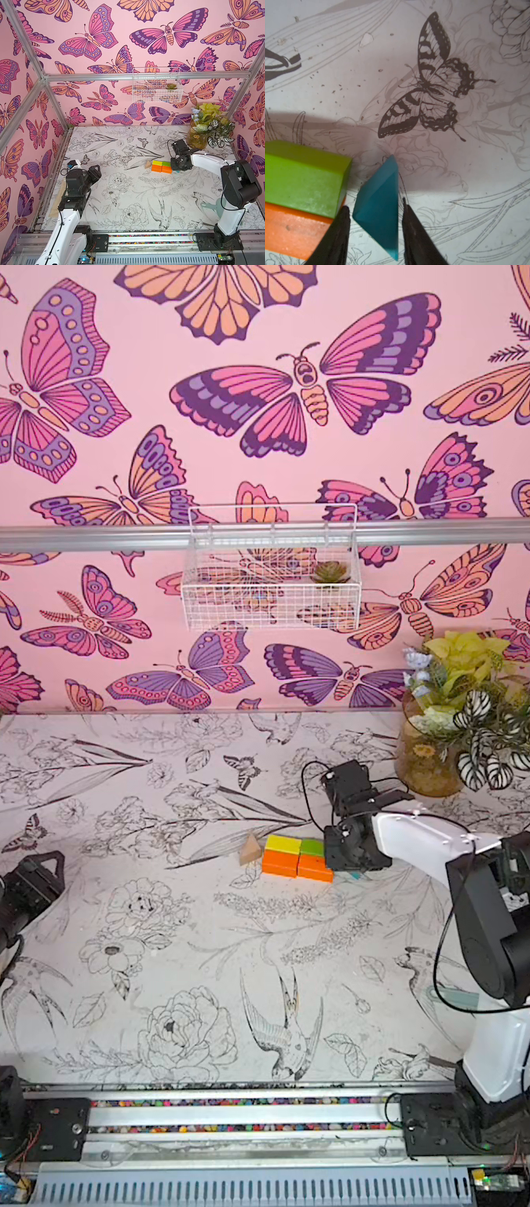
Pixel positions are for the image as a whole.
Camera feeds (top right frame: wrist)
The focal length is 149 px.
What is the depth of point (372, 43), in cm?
11.0
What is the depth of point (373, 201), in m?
0.089
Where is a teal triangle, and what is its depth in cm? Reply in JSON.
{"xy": [377, 206], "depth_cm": 8.9}
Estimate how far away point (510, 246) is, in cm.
12.3
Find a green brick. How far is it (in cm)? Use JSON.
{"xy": [295, 177], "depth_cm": 9.0}
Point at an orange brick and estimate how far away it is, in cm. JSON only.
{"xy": [281, 227], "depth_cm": 9.3}
